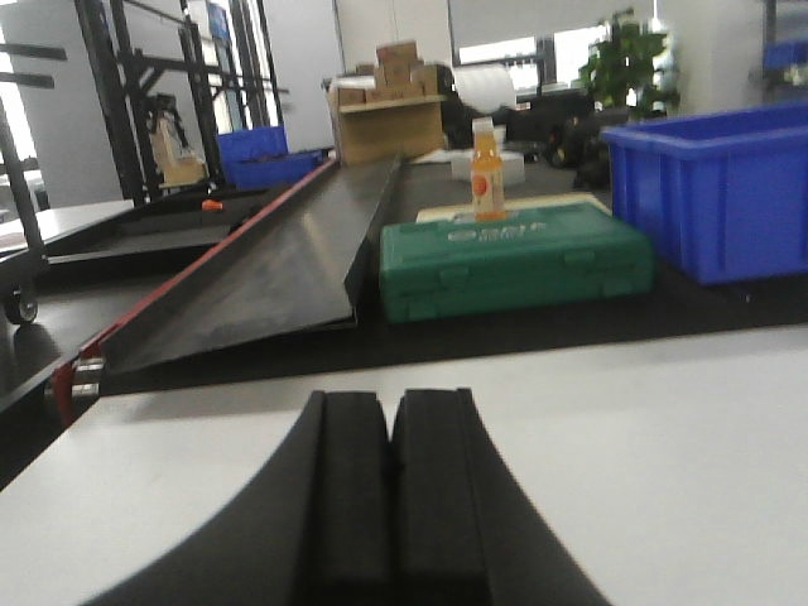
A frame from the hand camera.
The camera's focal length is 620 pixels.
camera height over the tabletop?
It's 0.320 m up.
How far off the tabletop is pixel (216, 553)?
It's 0.271 m up.
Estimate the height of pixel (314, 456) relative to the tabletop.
It's 0.268 m up.
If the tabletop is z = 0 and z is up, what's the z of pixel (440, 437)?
It's 0.266 m up.
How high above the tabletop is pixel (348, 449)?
It's 0.267 m up.
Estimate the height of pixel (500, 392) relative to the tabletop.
Its height is 0.000 m.
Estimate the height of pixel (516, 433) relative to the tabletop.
Its height is 0.000 m.
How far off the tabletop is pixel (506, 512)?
It's 0.264 m up.
